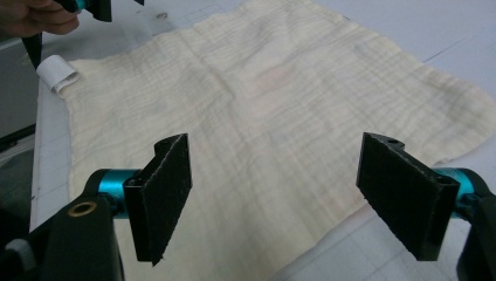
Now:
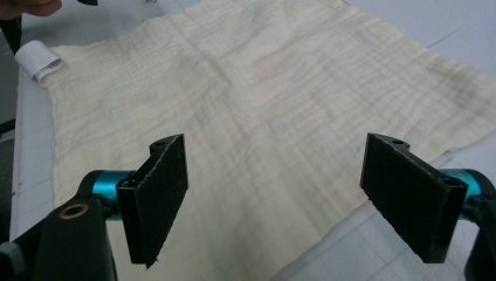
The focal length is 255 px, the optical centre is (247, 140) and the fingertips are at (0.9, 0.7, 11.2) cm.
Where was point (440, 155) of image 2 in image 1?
[432, 165]
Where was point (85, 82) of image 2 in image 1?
[100, 94]
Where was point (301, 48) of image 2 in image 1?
[302, 62]
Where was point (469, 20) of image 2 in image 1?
[465, 35]
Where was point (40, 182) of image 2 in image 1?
[57, 186]
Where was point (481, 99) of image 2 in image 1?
[472, 112]
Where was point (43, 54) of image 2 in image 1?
[62, 67]
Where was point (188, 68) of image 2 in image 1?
[195, 81]
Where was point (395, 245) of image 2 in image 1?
[386, 251]
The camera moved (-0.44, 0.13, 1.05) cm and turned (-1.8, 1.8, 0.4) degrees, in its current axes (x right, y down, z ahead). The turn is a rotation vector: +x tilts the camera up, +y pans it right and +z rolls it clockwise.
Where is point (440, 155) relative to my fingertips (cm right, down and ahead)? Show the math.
Same point in image 1: (432, 165)
Lens distortion: small
With the camera's turn undone = (432, 165) rotated by (1.8, -1.8, -0.4) degrees = (420, 155)
Parallax in x = 420 - 440 = -20 px
Pixels from centre = 420 - 247 = 173 px
Depth = (focal length * move right - pixels from centre * move ahead) / parallax = (255 * (-0.44) - 173 * 1.05) / (-20) = (-112.2 - 181.65) / (-20) = -293.85 / (-20) = 14.7 cm
Right of the camera = (x - centre x) * depth / focal length = (440 - 247) * 14.7 / 255 = 11.1 cm
Down from the camera = (y - centre y) * depth / focal length = (155 - 140) * 14.7 / 255 = 0.9 cm
From the fingertips = (right, down, depth) - fingertips = (11.1, 0.9, 14.7) - (0.9, 0.7, 11.2) = (10.2, 0.2, 3.5) cm
Would the fingertips close on that exact spot? no
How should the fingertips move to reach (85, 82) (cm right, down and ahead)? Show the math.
Same point in image 1: (100, 94)
Lens distortion: small
With the camera's turn undone = (100, 94) rotated by (1.8, -1.8, -0.4) degrees = (88, 86)
Parallax in y = 86 - 82 = 4 px, too small to triangulate
Depth by eye ~ 24.1 cm
Right of the camera = (x - centre x) * depth / focal length = (85 - 247) * 24.1 / 255 = -15.3 cm
Down from the camera = (y - centre y) * depth / focal length = (82 - 140) * 24.1 / 255 = -5.5 cm
From the fingertips = (right, down, depth) - fingertips = (-15.3, -5.5, 24.1) - (0.9, 0.7, 11.2) = (-16.2, -6.2, 12.9) cm
Would the fingertips close on that exact spot? no
